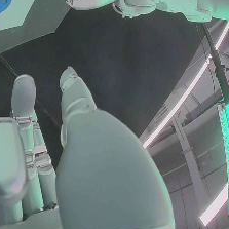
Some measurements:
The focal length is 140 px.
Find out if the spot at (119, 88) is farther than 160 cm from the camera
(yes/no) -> No.
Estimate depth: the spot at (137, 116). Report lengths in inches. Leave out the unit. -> 54.3
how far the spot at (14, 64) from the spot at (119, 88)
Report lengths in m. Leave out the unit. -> 0.836
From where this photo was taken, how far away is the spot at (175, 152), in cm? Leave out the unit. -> 286.0
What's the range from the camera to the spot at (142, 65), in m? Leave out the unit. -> 1.223
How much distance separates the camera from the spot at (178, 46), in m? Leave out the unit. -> 1.323
